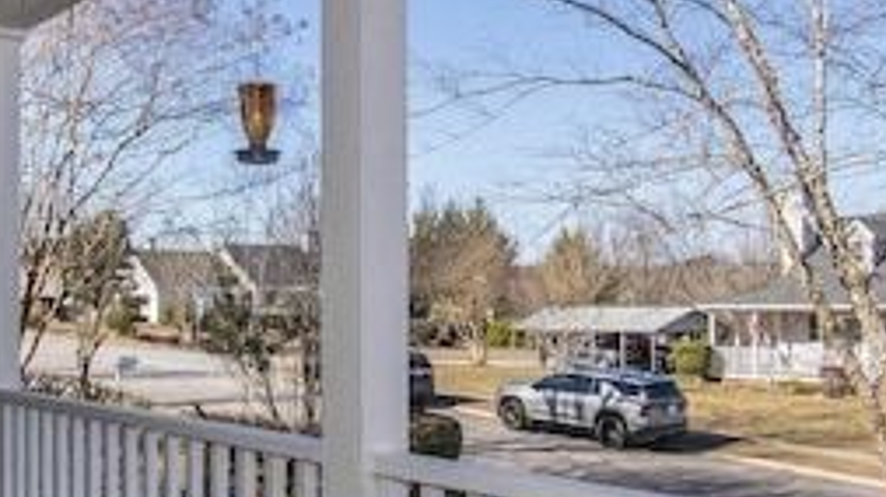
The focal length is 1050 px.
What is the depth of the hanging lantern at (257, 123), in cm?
311.7
